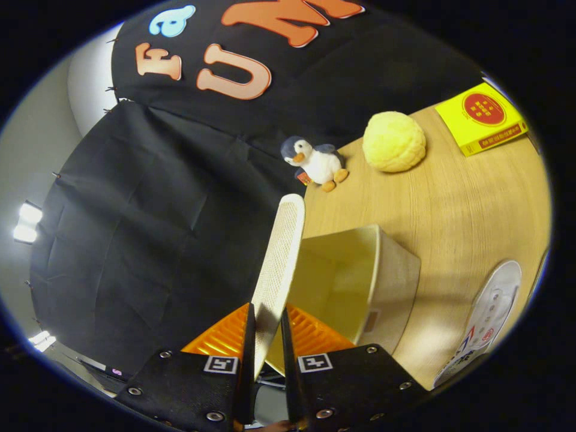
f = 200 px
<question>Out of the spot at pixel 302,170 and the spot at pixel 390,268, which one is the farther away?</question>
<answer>The spot at pixel 302,170.</answer>
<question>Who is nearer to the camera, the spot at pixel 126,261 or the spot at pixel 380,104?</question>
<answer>The spot at pixel 380,104.</answer>
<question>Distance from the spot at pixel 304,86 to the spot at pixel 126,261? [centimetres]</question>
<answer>114.4 cm.</answer>
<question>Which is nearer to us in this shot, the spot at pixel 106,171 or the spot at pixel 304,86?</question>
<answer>The spot at pixel 304,86.</answer>
